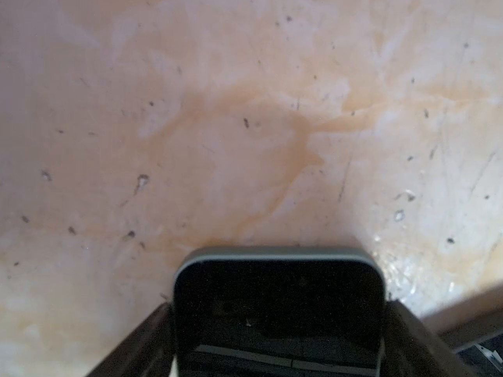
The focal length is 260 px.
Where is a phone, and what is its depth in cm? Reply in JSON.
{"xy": [278, 312], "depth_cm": 9.1}
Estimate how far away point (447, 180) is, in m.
0.10
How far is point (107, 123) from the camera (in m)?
0.09
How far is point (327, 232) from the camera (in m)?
0.10
